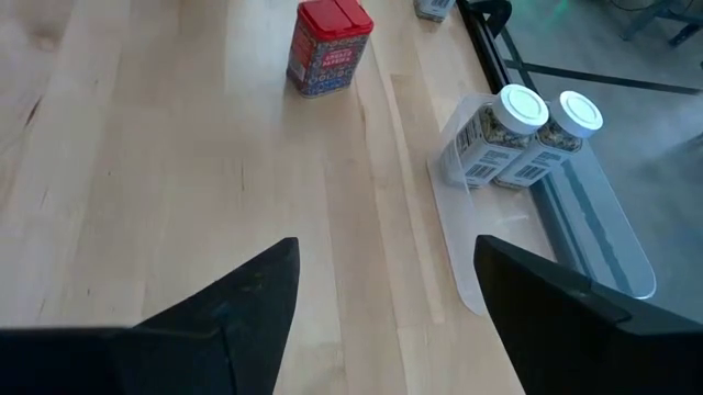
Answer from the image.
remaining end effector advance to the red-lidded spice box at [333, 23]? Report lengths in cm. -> 25.4cm
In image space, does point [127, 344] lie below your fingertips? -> Yes
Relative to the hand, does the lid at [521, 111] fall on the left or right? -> Right
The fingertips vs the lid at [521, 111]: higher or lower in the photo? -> Lower
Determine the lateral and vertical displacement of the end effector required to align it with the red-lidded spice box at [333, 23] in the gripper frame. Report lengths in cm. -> Left by 2.6cm, then up by 9.1cm
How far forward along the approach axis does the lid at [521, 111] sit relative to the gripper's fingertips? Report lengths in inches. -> 7.7in
